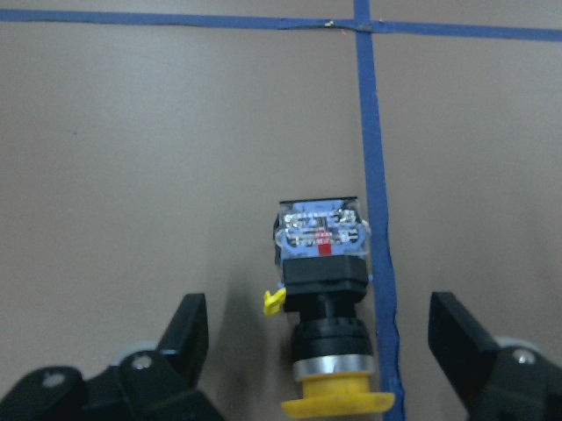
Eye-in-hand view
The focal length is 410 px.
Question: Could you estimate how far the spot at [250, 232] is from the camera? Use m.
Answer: Roughly 0.193 m.

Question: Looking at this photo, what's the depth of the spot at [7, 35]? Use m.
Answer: Approximately 0.236 m.

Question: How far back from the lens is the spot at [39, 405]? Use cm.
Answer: Somewhere near 8.8 cm.

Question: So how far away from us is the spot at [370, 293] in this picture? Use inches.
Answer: Its depth is about 7.2 in.

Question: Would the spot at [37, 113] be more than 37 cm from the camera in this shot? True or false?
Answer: False.

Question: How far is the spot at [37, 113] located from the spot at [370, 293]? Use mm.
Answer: Around 192 mm, point to point.

